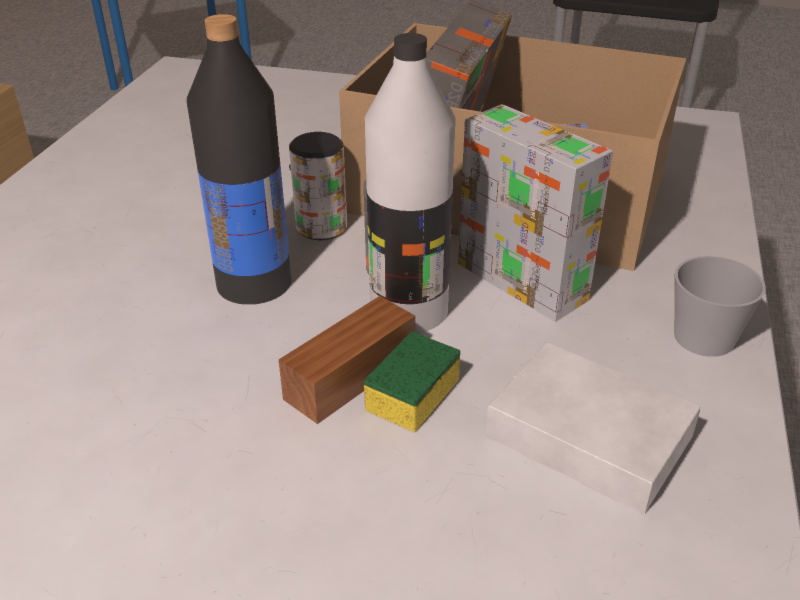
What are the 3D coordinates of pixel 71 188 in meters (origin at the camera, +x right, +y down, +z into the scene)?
(-0.457, -0.155, 1.190)

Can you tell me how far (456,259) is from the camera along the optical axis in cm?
104.7

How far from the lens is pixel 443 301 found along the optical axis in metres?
0.931

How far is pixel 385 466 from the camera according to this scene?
778 mm

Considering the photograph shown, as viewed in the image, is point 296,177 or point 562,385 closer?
point 562,385

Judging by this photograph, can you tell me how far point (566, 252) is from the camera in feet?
2.933

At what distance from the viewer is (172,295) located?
98.9 centimetres

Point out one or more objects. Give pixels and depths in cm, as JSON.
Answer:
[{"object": "cup", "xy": [707, 318], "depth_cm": 86.3}, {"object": "box", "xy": [531, 208], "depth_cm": 90.3}]

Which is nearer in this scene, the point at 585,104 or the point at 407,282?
the point at 407,282

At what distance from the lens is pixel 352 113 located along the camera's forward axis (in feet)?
3.431

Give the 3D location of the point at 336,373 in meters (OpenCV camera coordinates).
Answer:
(-0.060, 0.070, 0.810)

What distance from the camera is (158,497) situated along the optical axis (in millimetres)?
750

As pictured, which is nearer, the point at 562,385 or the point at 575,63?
the point at 562,385

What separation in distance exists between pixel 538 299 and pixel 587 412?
0.204m

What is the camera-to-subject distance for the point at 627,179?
0.962 metres

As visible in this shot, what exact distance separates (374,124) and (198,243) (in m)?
0.368

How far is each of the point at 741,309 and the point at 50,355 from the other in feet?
2.336

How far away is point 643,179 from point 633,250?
0.094m
